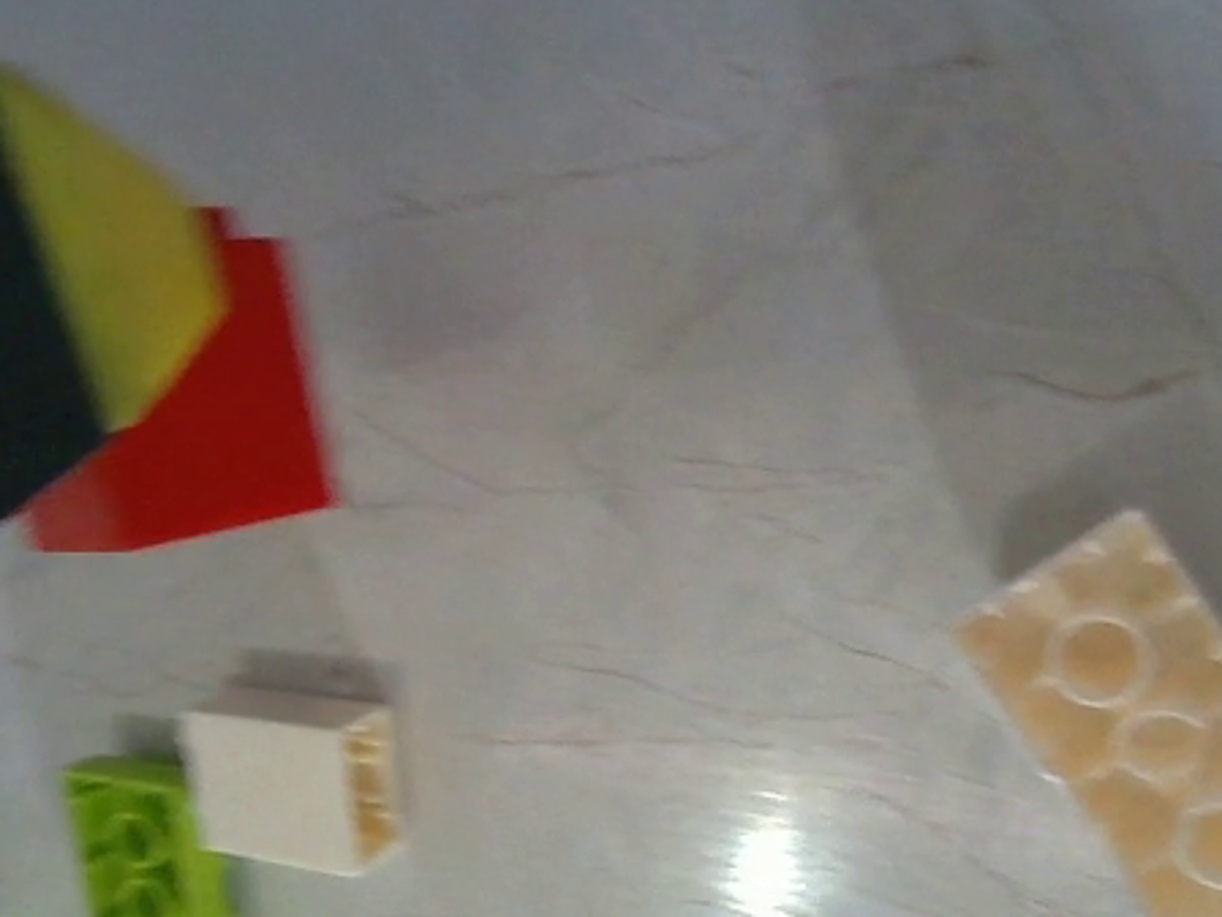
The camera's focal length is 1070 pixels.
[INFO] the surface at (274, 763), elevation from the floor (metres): 0.016
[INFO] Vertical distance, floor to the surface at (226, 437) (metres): 0.055
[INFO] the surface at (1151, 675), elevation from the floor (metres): 0.022
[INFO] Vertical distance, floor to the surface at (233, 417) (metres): 0.054
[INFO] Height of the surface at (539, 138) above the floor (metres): 0.000
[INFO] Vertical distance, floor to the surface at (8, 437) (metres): 0.096
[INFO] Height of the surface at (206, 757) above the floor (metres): 0.016
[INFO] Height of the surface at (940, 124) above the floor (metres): 0.000
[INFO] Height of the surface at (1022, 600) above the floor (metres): 0.021
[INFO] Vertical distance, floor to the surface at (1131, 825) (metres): 0.020
